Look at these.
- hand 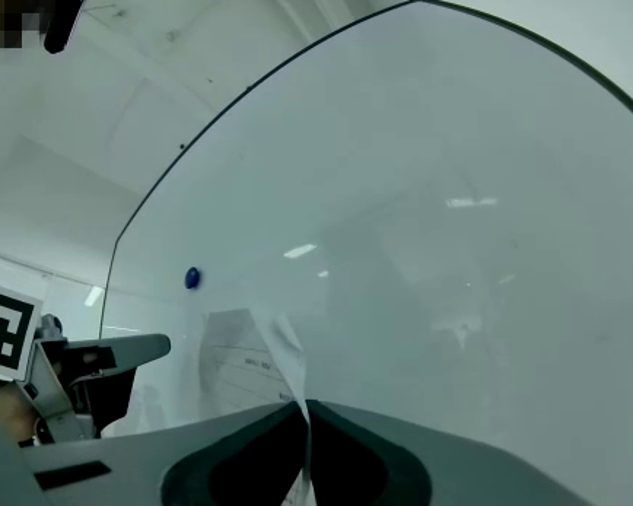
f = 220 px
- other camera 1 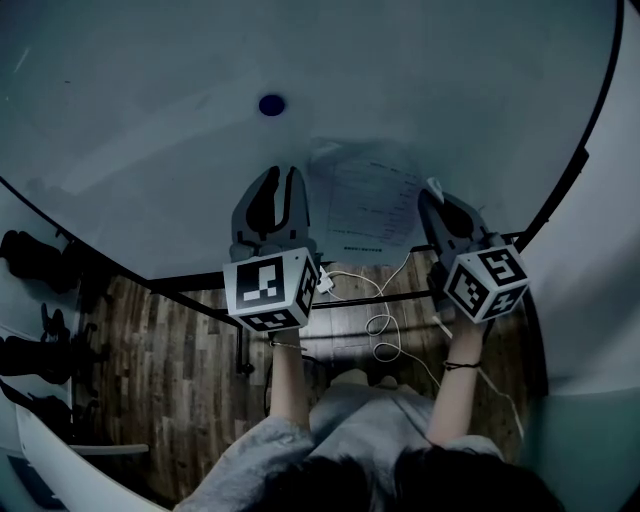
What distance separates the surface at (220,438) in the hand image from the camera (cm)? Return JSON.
{"answer_cm": 5.8}

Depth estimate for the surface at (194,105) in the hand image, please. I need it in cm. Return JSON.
{"answer_cm": 189.5}

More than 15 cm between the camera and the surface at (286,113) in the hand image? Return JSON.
{"answer": true}

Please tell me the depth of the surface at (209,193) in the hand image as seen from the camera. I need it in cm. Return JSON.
{"answer_cm": 26.2}

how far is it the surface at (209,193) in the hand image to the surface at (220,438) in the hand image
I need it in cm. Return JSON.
{"answer_cm": 26.9}

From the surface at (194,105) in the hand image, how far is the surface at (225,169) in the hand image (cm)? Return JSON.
{"answer_cm": 241.4}

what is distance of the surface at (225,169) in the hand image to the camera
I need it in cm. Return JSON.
{"answer_cm": 26.0}

